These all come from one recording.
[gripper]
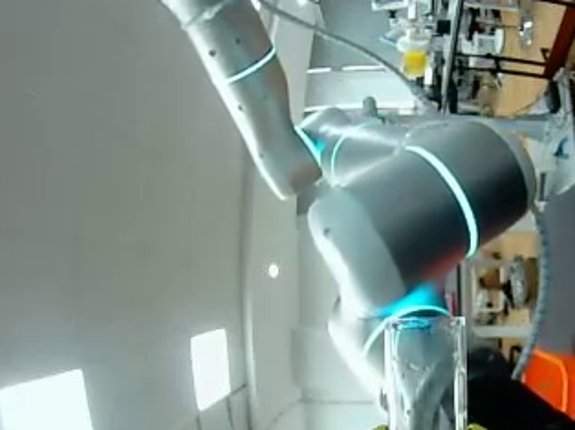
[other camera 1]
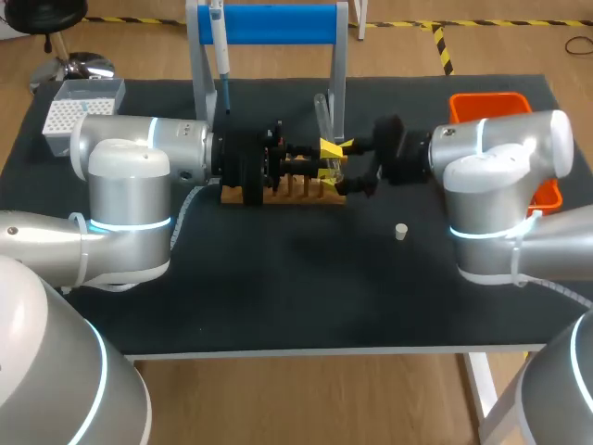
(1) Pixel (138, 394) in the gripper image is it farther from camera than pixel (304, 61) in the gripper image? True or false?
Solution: false
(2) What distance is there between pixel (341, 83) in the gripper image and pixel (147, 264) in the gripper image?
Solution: 4.45 metres
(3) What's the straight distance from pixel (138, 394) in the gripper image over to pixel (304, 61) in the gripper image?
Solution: 5.15 metres
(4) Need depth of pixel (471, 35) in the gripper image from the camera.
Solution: 3.42 metres
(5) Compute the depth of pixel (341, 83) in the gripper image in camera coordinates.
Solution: 5.88 metres
